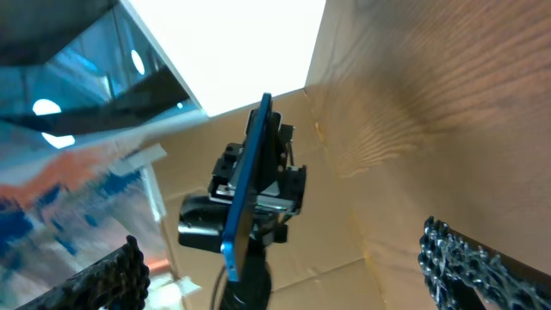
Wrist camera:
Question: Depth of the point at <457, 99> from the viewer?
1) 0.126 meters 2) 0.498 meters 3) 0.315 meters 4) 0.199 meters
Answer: 3

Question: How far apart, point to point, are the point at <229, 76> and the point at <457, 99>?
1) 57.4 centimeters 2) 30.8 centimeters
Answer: 1

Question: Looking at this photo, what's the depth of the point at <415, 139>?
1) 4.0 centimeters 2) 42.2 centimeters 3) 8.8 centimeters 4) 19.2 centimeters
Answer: 2

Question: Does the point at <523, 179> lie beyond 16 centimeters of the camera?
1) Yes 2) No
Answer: 1

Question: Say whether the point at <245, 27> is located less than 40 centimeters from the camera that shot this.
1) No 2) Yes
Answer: 1

